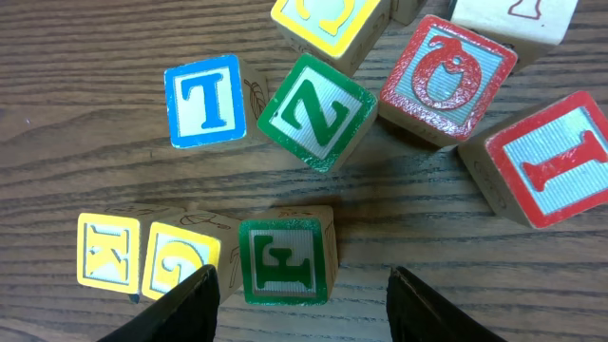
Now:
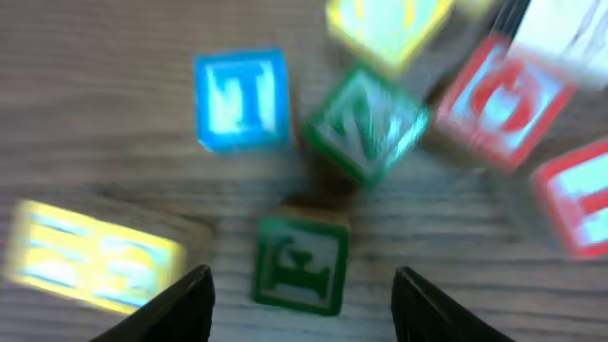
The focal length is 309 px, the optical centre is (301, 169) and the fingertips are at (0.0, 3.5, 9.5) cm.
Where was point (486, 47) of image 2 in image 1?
[425, 28]
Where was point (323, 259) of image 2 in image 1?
[302, 253]
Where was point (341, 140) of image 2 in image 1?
[296, 133]
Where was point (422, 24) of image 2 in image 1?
[359, 16]
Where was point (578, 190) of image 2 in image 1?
[522, 163]
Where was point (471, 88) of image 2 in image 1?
[410, 71]
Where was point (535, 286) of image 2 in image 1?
[514, 262]
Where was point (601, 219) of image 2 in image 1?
[551, 190]
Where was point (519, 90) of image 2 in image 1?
[459, 66]
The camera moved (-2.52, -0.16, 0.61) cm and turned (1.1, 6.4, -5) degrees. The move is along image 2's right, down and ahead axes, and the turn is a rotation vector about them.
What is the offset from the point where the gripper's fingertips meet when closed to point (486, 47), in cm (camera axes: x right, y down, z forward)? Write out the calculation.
In image 1: (425, 28)
Lens distortion: small
Without the rotation = (425, 28) rotated by (-1.1, -6.4, 5) degrees = (397, 50)
Disparity in x = 397 - 486 = -89 px
Pixels from centre = 397 - 301 = 96 px
Depth = (focal length × move right - pixels from centre × move ahead) / disparity = (309 × (-2.52) - 96 × 0.61) / (-89) = (-778.68 - 58.56) / (-89) = -837.24 / (-89) = 9.4 cm
Right of the camera = (x - centre x) × depth / focal length = (486 - 301) × 9.4 / 309 = 5.6 cm
Down from the camera = (y - centre y) × depth / focal length = (47 - 169) × 9.4 / 309 = -3.7 cm
From the fingertips = (right, down, depth) - fingertips = (5.6, -3.7, 9.4) - (0.0, 3.5, 9.5) = (5.6, -7.2, -0.1) cm
Is that point where the fingertips would close? no
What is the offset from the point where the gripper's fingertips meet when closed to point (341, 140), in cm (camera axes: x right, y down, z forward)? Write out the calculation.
In image 1: (296, 133)
Lens distortion: small
Without the rotation = (296, 133) rotated by (-1.1, -6.4, 5) degrees = (264, 137)
Disparity in x = 264 - 341 = -77 px
Pixels from centre = 264 - 301 = -37 px
Depth = (focal length × move right - pixels from centre × move ahead) / disparity = (309 × (-2.52) - (-37) × 0.61) / (-77) = (-778.68 - (-22.57)) / (-77) = -756.11 / (-77) = 9.8 cm
Right of the camera = (x - centre x) × depth / focal length = (341 - 301) × 9.8 / 309 = 1.3 cm
Down from the camera = (y - centre y) × depth / focal length = (140 - 169) × 9.8 / 309 = -0.9 cm
From the fingertips = (right, down, depth) - fingertips = (1.3, -0.9, 9.8) - (0.0, 3.5, 9.5) = (1.3, -4.4, 0.3) cm
Is that point where the fingertips would close? no
